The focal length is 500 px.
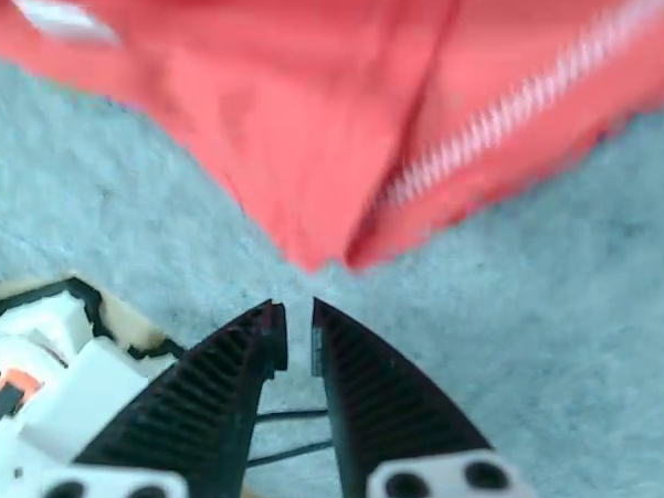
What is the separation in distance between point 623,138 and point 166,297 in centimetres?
17.9

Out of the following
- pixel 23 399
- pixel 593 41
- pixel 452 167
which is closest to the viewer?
pixel 593 41

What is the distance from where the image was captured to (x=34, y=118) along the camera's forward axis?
0.587 ft

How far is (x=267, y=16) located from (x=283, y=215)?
0.065 m

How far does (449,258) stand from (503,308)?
0.029 metres

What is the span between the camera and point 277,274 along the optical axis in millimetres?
197

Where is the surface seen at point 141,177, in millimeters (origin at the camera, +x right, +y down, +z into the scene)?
(-70, -27, 184)

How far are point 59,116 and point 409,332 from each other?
0.502 feet

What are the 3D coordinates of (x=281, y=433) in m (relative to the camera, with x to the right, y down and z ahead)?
(-0.027, 0.099, 0.268)

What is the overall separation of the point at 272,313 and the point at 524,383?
0.414 ft

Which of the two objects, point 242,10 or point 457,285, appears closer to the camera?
point 242,10

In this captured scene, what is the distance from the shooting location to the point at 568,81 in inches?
5.12

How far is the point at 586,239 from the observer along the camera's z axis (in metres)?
0.161

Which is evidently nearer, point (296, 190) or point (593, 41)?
point (593, 41)

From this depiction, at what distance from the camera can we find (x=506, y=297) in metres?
0.181

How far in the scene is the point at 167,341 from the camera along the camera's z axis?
0.789 feet

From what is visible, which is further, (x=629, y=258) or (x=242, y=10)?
(x=629, y=258)

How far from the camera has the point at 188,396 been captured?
9.6 centimetres

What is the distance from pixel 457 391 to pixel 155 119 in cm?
16.2

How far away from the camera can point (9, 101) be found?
0.177 meters

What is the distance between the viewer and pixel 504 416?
22.1 cm

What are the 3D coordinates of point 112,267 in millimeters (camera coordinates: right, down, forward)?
(-96, 8, 217)

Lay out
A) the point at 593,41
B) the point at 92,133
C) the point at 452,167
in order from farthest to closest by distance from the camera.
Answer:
the point at 92,133
the point at 452,167
the point at 593,41
